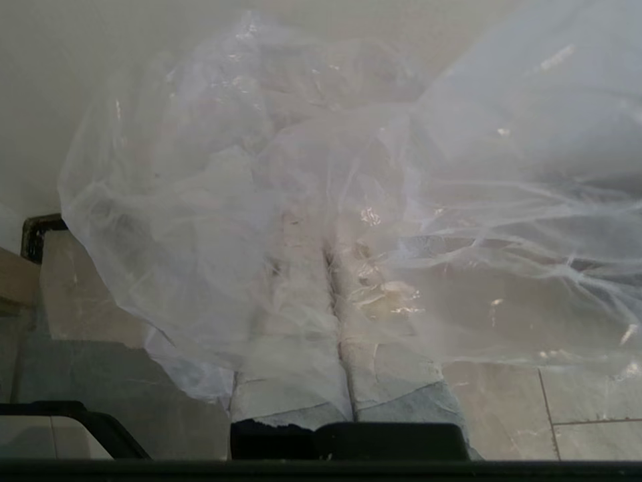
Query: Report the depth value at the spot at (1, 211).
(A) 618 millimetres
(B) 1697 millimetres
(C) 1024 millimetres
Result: A
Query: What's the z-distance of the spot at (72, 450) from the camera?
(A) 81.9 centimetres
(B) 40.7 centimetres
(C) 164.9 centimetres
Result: B
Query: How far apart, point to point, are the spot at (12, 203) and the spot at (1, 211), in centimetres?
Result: 2.1 centimetres
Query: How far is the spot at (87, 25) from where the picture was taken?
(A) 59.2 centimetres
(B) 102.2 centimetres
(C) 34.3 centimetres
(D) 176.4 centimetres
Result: C
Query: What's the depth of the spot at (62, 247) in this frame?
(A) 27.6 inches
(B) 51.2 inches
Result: A
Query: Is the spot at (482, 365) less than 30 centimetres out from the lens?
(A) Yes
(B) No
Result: B
